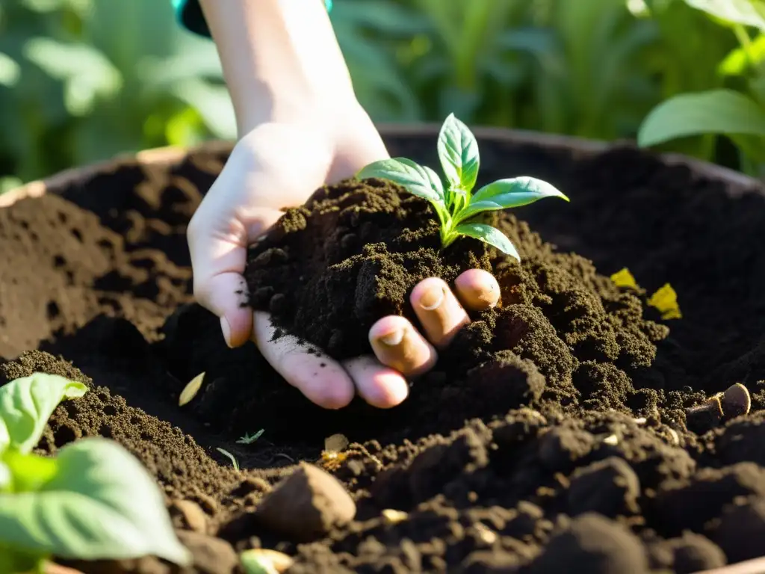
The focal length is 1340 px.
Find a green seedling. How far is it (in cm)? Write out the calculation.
Location: (460, 187)
Edges: (375, 161), (568, 199)
Size in the image = √((568 - 375)² + (199 - 161)²) = 197 px
Real size ≈ 8.9 cm
Depth = focal length × real size / size in the image = 1340 × 8.9 / 197 = 60.5 cm
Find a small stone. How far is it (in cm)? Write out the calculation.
Location: (306, 505)
Edges: (255, 515), (350, 497)
Size in the image = √((350 - 255)² + (515 - 497)²) = 97 px
Real size ≈ 3.7 cm
Depth = focal length × real size / size in the image = 1340 × 3.7 / 97 = 51.1 cm
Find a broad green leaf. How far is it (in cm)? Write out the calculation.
Location: (509, 195)
Edges: (457, 214), (553, 185)
Size in the image = √((553 - 457)² + (214 - 185)²) = 100 px
Real size ≈ 4.5 cm
Depth = focal length × real size / size in the image = 1340 × 4.5 / 100 = 60.3 cm
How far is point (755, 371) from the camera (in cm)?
61.9
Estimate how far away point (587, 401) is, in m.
0.585
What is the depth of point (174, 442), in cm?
59.0
